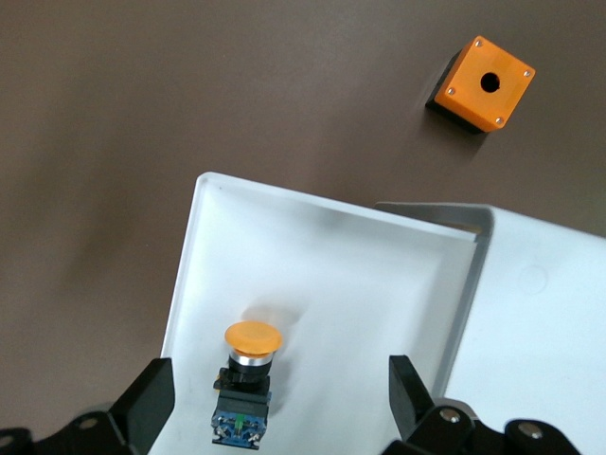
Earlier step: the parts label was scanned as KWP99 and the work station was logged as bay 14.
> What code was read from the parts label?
The parts label was scanned as KWP99.
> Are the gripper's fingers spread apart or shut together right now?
Open, spread apart
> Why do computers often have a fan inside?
A fan moves air through the computer to carry away heat from its components.
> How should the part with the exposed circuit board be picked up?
Grip it gently by its sturdy black body and avoid pressing on the exposed circuit board.
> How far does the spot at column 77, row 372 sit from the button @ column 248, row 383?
roughly 38.8 centimeters
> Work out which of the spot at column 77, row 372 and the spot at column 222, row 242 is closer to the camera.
the spot at column 222, row 242
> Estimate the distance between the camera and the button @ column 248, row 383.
roughly 23.8 centimeters
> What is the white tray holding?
A push button with electronics attached
